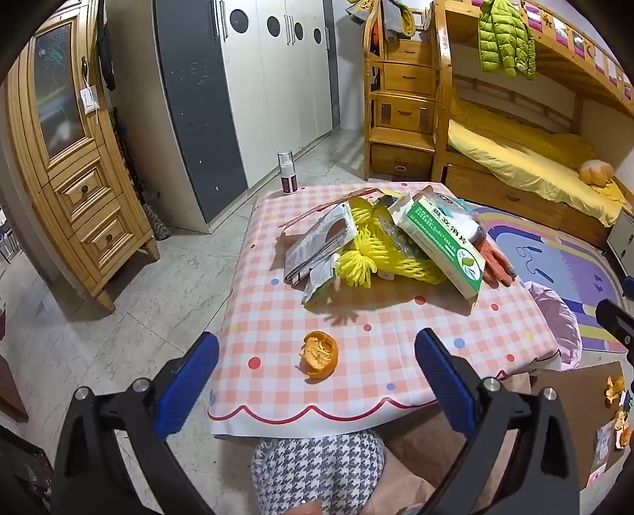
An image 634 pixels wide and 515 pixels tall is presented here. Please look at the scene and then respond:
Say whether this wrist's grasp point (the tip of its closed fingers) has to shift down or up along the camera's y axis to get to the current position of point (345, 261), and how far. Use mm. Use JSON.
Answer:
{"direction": "up", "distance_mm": 42}

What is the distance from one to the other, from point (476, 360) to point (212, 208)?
4.073 feet

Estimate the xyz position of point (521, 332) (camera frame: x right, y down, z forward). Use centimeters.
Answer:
(27.6, 8.7, 23.4)

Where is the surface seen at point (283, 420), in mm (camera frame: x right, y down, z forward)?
(-32, 148, 202)

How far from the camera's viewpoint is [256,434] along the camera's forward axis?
0.198m

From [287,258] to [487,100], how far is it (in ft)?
9.312

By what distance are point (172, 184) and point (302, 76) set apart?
1.360 meters

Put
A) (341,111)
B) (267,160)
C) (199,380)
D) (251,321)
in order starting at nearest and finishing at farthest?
(199,380), (251,321), (267,160), (341,111)

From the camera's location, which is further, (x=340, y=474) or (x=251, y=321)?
(x=251, y=321)

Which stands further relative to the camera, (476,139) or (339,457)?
(476,139)

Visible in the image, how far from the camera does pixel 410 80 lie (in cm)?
140.8

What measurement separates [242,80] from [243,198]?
0.718 m

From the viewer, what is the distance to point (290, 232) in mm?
420

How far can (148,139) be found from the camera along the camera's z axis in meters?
0.847

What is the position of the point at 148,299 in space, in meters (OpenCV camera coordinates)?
(-0.749, 0.141, 0.900)

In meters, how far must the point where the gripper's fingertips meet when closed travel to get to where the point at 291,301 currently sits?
0.185

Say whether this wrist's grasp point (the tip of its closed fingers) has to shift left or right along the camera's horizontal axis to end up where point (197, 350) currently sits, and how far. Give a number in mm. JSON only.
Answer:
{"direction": "left", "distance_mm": 49}

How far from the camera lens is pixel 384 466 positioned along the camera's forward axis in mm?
186

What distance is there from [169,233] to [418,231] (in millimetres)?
1350

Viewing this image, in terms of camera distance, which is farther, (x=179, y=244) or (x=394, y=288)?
(x=179, y=244)

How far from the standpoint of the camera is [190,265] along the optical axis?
1.035 m

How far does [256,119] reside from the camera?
124.6 cm

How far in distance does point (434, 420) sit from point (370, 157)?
59.54 inches

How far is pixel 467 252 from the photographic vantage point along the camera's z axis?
28.4 centimetres

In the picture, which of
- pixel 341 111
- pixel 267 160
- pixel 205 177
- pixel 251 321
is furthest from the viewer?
pixel 341 111

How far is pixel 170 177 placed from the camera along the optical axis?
980 millimetres

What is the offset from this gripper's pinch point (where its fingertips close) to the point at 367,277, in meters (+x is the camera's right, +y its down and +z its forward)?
(0.055, -0.024, 0.127)
